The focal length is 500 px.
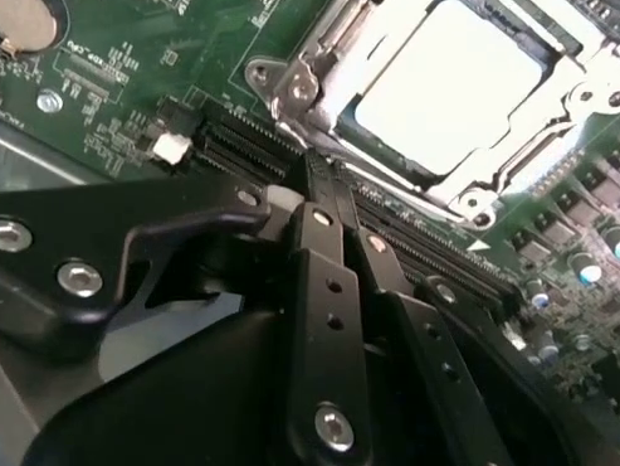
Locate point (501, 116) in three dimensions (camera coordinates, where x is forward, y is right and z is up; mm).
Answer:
(151, 57, 35)

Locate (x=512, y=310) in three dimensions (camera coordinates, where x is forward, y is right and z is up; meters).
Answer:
(0.193, 0.076, -0.029)

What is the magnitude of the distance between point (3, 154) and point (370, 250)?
12.1 centimetres

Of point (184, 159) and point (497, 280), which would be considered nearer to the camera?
point (184, 159)

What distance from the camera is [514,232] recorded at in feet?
0.61

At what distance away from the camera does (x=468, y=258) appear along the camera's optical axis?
192mm

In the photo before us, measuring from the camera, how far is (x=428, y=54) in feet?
0.46

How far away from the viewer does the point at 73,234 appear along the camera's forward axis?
0.07m

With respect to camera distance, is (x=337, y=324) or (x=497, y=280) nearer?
(x=337, y=324)

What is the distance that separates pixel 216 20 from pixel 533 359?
0.597 feet

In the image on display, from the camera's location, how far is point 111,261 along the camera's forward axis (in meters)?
0.07

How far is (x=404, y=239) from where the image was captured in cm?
18.5

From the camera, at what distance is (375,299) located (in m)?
0.10

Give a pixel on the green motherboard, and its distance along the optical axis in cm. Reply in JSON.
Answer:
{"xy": [146, 13], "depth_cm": 13.9}

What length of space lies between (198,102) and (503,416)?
0.392 ft

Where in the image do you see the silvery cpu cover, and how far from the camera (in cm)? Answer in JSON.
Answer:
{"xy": [318, 49], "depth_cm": 13.9}

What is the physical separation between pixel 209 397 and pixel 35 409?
0.02 meters

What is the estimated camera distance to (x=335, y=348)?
7.7 centimetres

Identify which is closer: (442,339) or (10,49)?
(442,339)
